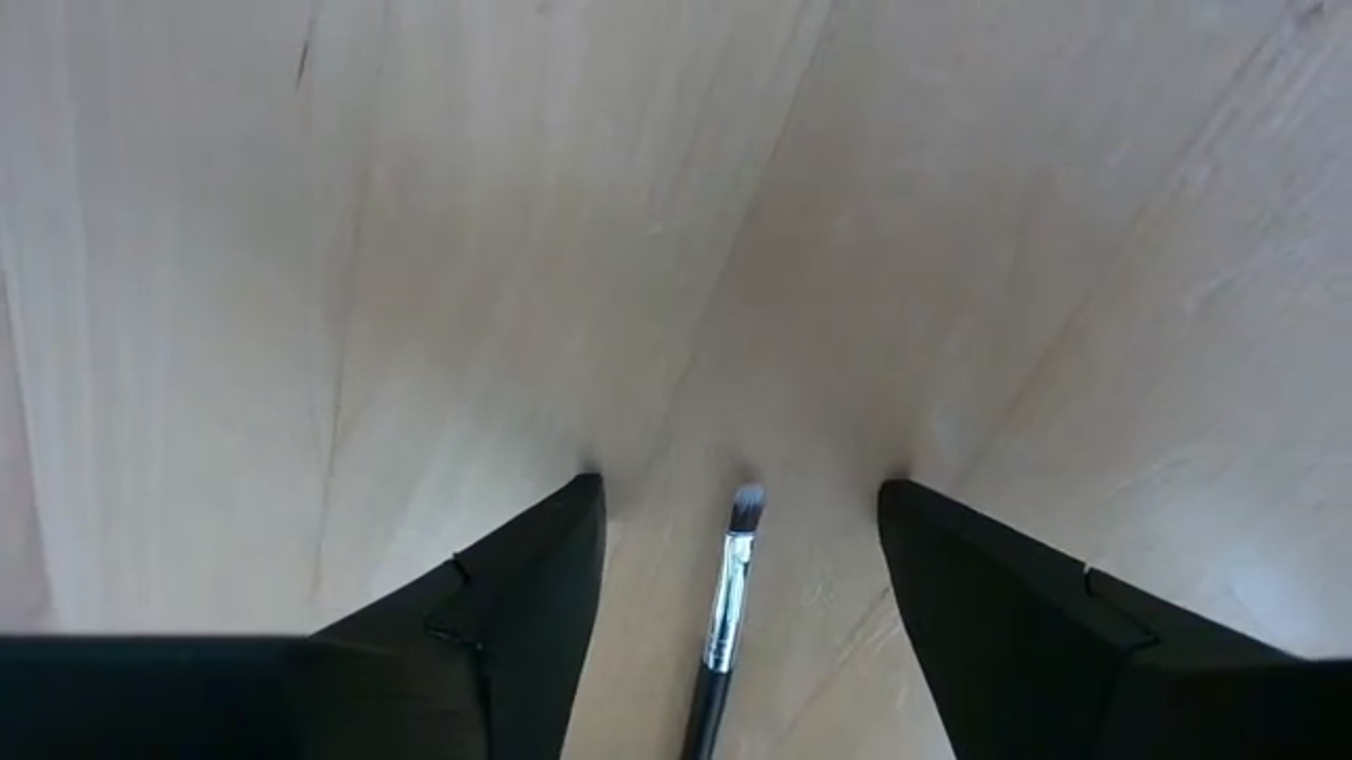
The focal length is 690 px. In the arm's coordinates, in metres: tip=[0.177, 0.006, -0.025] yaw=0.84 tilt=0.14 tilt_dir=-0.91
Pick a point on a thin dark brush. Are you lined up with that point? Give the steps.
Thin dark brush: pixel (727, 602)
Spot straight below the gripper: (745, 505)
Offset right in the image ~ -0.002 m
Offset up in the image ~ -0.013 m
Image right, in the arm's axes = (cos(yaw), sin(yaw)) = (cos(0.84), sin(0.84)) = (0.667, 0.745)
Image up, in the arm's axes = (-sin(yaw), cos(yaw)) = (-0.745, 0.667)
Move = offset right * image right + offset up * image up = -0.002 * (0.667, 0.745) + (-0.013) * (-0.745, 0.667) = (0.008, -0.010) m
New position = tip + move = (0.177, 0.006) + (0.008, -0.010) = (0.185, -0.004) m
Distance to move = sqrt(0.008**2 + (-0.010)**2) = 0.013 m
Lined up (within 0.02 m)? 0.013 < 0.02, so yes
